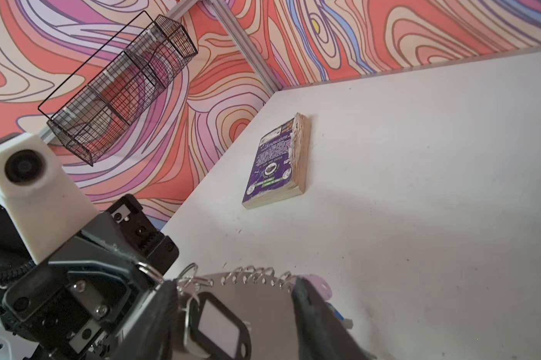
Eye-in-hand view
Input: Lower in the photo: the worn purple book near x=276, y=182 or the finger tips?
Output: the finger tips
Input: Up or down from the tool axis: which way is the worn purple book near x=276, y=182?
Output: down
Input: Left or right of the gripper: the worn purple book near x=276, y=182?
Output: right
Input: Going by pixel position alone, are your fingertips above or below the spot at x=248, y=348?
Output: above
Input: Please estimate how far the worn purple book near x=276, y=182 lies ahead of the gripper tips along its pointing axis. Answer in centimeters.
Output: approx. 33.5cm
